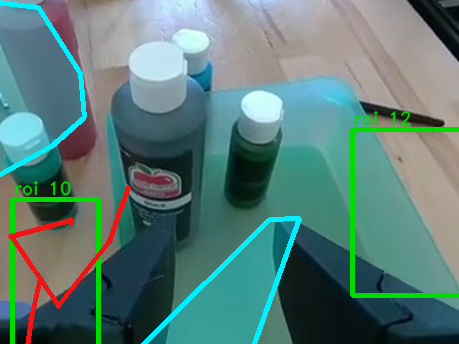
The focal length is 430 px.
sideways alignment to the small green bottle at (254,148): Right: 3.5 cm.
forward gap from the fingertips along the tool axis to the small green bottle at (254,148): 16.9 cm.
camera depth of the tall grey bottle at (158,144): 20.6 cm.
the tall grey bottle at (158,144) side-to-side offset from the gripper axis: Left: 2.3 cm.
